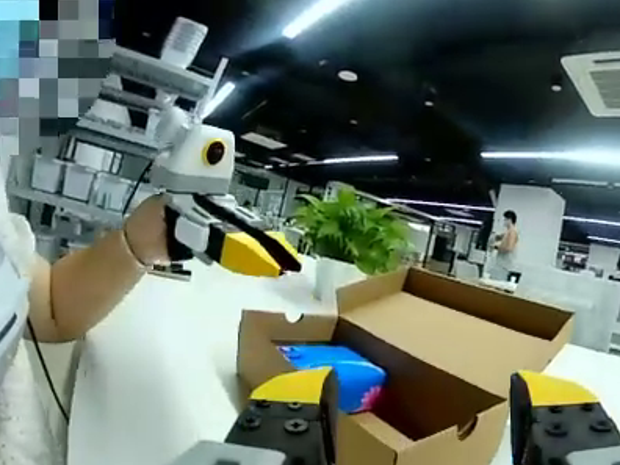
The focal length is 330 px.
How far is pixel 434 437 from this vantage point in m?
0.173

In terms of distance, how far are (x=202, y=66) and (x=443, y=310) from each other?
4580 millimetres

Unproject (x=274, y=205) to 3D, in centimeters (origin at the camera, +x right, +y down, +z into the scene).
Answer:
(-62.6, -45.4, 574.4)

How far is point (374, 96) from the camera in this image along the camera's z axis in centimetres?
360.7

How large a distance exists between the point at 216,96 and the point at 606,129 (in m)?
5.349

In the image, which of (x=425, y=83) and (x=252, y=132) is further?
(x=252, y=132)

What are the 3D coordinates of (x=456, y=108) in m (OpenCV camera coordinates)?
(1.543, -1.384, 3.176)

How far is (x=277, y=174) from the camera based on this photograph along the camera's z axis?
6.065 metres

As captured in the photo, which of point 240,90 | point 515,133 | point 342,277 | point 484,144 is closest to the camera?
point 342,277

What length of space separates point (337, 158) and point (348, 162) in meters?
0.266

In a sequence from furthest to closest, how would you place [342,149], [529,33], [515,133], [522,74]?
[342,149]
[515,133]
[522,74]
[529,33]

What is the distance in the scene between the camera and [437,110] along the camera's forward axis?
3391 mm

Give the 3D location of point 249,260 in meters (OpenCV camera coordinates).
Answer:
(-0.046, 0.021, 0.246)

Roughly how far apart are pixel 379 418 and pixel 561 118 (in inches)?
134.04

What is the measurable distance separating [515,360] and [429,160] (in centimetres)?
508.5

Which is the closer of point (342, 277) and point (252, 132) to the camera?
point (342, 277)

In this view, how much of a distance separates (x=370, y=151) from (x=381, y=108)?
147.8cm

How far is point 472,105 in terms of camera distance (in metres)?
2.982

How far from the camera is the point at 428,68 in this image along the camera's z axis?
2.663 meters

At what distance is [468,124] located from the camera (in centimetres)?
338.7

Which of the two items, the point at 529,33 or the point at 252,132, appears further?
the point at 252,132

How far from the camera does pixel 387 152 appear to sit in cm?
520.2

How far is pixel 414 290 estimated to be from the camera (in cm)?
51.8
